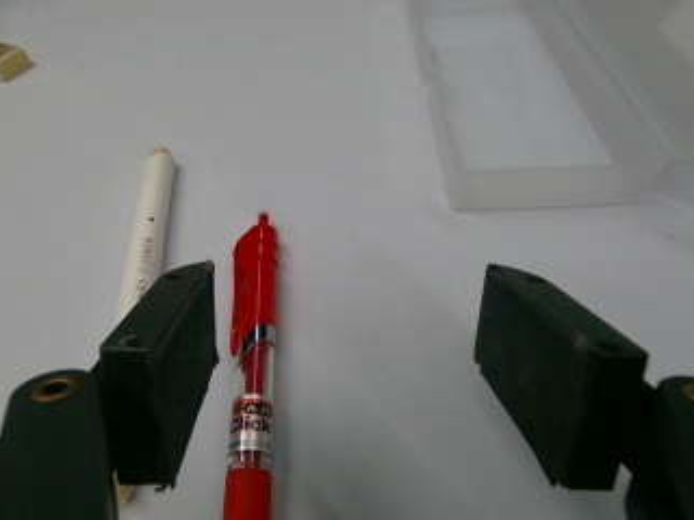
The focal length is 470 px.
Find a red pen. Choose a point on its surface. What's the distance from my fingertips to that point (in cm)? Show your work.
Where the fingertips would meet: pixel (338, 287), depth ≈ 11.2 cm
Red pen: pixel (248, 482), depth ≈ 11.7 cm
Ahead = object depth − fingertip depth = 11.7 − 11.2 = 0.5 cm
Right of the fingertips ≈ -2.2 cm
Down from the fingertips ≈ 4.9 cm
Total distance = √(ahead² + right² + down²) = √(0.5² + (-2.2)² + 4.9²) = 5.4 cm
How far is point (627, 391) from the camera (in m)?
0.066
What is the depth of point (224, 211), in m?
0.195
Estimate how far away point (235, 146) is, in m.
0.223
